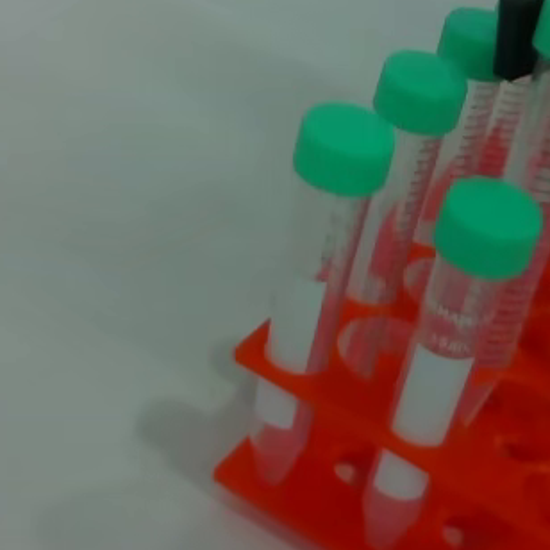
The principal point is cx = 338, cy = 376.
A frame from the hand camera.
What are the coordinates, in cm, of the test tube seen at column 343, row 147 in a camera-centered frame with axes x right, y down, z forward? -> (0.1, -4.7, 22.1)
